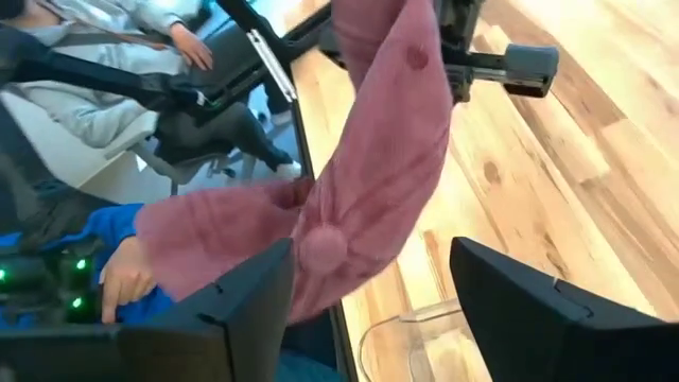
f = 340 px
camera-to-pixel (454, 249) distance:
10.5cm.
line length pixel (405, 99) to pixel (470, 227):
32.7cm.
relative depth pixel (343, 77) wrt pixel (250, 308):
59.4cm.
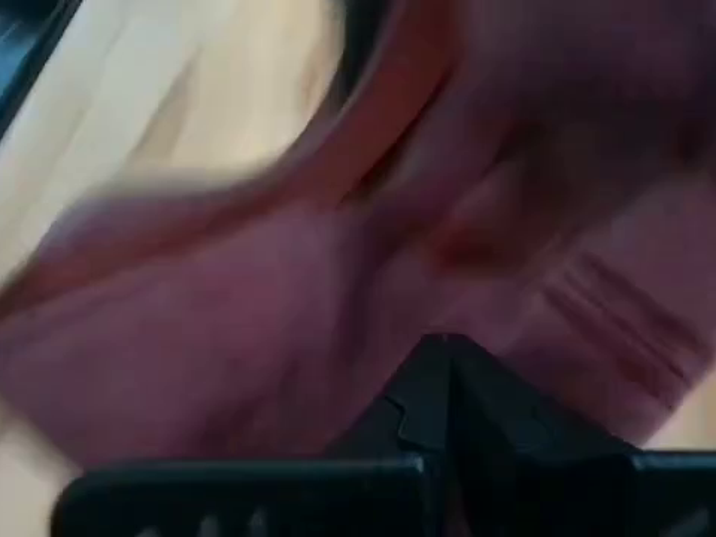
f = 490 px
camera-to-pixel (218, 103) distance:
38.3cm.
line length pixel (67, 67) to pixel (218, 103):
14.8cm.
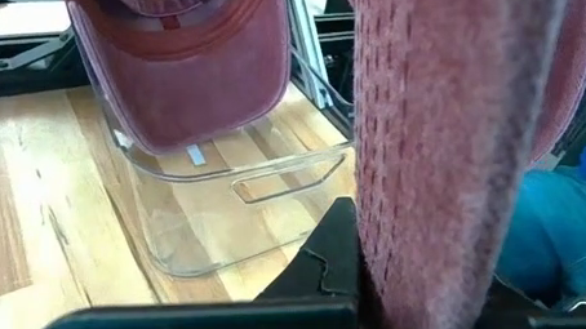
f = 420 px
camera-to-pixel (381, 179) distance:
6.3cm.
line length pixel (27, 208) to pixel (150, 249):
9.2cm.
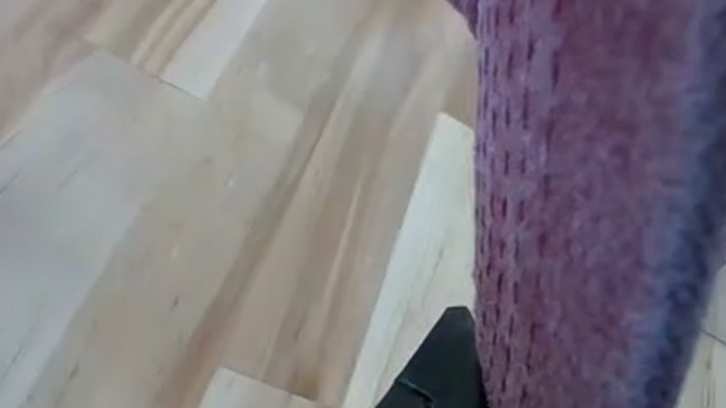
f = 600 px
camera-to-pixel (158, 223) distance:
21.1cm.
line length pixel (193, 171) to pixel (181, 355):
6.6cm.
